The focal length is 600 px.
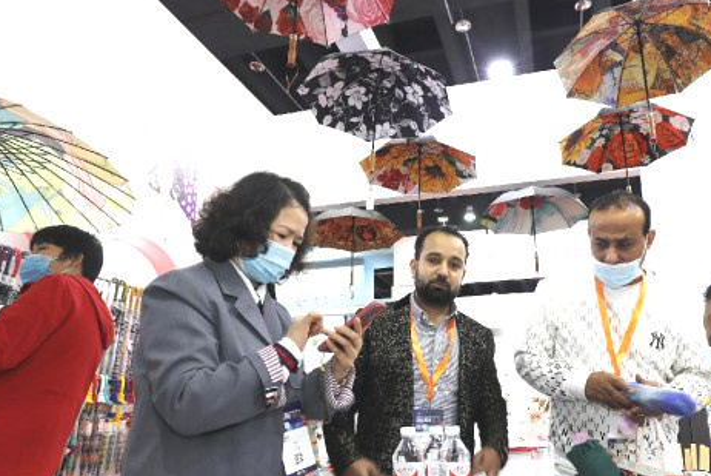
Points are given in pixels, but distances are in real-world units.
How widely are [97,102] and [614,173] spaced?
5.77 m

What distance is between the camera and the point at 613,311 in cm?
231

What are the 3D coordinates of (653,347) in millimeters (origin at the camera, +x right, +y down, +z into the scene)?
(1127, 413, 2191)

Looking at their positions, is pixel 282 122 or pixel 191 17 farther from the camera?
pixel 282 122

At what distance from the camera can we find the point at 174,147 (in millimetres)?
6203

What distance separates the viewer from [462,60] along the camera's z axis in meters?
7.84

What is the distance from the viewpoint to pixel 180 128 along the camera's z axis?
6.35 meters

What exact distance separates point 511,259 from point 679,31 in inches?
196

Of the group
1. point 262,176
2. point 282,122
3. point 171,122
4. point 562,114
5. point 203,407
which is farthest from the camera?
point 282,122

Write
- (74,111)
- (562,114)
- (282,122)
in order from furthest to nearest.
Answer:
(282,122) > (562,114) > (74,111)

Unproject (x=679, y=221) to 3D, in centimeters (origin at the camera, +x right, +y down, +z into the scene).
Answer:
(362, -19, 652)

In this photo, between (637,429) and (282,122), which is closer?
(637,429)

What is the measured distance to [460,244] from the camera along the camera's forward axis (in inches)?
104

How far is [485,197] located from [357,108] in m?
3.86

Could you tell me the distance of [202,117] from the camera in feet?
22.5

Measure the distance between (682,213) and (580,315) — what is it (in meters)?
5.07

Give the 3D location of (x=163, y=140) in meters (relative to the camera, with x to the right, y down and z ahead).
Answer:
(-1.84, -0.93, 6.00)

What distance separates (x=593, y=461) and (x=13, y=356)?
6.79ft

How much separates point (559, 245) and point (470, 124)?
2100 millimetres

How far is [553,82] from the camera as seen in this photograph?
747 cm

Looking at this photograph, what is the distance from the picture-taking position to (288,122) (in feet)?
28.2

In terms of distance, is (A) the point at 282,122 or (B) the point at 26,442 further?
(A) the point at 282,122

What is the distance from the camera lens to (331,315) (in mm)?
9121
